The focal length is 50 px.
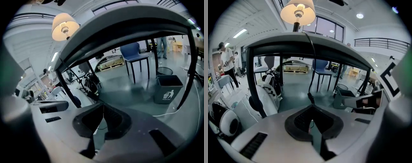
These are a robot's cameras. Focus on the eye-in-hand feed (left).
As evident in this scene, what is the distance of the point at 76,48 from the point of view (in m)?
0.160

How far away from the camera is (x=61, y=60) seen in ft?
0.631

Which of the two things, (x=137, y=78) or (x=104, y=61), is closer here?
(x=137, y=78)

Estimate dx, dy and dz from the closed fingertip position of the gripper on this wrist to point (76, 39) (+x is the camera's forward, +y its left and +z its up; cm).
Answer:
(1.6, 8.6, 19.1)

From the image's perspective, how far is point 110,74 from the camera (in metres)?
1.656

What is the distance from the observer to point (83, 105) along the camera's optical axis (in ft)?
2.036

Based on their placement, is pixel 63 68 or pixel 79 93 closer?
pixel 63 68

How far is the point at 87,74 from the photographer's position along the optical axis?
3.830 feet

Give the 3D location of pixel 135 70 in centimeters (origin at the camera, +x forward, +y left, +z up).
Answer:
(117.0, -87.9, 25.9)

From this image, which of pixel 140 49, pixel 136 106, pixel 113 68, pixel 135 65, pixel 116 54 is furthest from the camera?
pixel 140 49

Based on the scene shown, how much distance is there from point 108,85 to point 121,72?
2.070 feet

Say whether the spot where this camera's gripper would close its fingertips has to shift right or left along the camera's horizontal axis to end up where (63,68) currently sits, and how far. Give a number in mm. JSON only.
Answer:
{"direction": "left", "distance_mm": 298}

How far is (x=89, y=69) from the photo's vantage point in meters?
1.482

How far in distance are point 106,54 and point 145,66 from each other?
244.5 cm

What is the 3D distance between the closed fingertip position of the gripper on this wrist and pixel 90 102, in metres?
0.659

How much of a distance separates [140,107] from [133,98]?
16.2 cm

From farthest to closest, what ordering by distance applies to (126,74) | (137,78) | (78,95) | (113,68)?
(113,68) > (126,74) > (137,78) > (78,95)

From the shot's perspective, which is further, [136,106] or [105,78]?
[105,78]

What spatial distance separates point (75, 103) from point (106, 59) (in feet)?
7.372

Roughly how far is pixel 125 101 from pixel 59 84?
8.340ft

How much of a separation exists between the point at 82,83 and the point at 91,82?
18.6cm

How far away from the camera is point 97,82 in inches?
40.23

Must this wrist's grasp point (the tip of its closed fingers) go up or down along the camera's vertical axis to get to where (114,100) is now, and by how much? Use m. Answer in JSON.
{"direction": "down", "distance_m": 0.265}

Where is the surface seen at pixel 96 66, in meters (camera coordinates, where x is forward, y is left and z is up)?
(2.437, 0.365, 0.689)

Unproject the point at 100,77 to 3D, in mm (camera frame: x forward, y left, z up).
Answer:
(1761, 118, 90)

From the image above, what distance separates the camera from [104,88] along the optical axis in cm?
109.1

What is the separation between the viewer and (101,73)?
2.203 metres
